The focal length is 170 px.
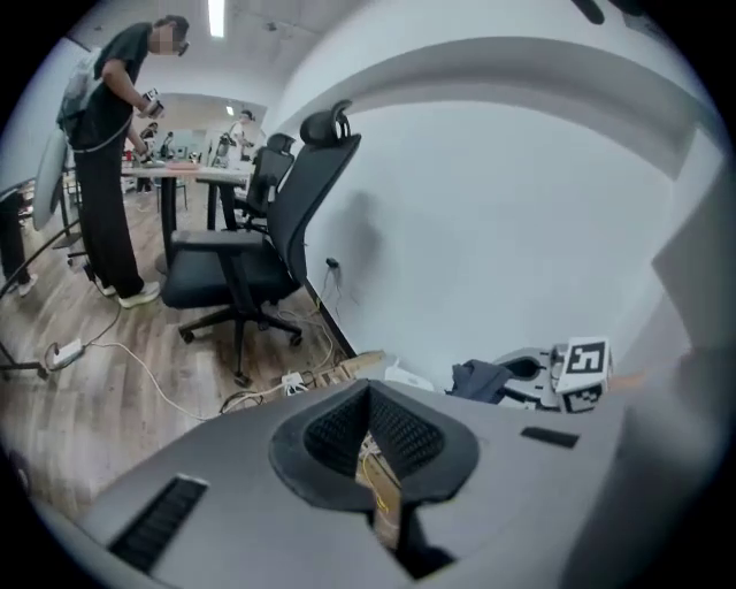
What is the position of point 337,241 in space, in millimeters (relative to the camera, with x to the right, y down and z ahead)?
(-176, -320, 988)

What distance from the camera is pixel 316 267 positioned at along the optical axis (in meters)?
1.20

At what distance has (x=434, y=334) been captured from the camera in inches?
23.35

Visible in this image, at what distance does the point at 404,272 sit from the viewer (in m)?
0.67

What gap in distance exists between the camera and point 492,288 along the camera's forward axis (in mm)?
439

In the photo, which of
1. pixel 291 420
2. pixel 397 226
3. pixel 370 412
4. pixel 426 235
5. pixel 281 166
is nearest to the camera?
pixel 291 420

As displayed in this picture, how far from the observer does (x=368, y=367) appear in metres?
0.55

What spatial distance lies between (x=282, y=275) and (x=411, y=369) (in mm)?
649

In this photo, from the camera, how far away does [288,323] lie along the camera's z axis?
0.89m

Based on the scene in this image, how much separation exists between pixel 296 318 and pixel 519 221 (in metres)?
1.19

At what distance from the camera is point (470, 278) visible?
485mm

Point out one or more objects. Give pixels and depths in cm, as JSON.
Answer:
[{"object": "router", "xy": [406, 376], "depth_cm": 52.5}]

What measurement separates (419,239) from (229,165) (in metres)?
3.00

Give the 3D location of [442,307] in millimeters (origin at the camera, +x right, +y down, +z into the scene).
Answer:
(255, 43, 565)

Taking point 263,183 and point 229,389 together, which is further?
point 263,183

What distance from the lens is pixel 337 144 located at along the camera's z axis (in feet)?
1.55

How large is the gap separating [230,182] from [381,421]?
104.0 centimetres

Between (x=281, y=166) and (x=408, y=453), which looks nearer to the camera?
(x=408, y=453)
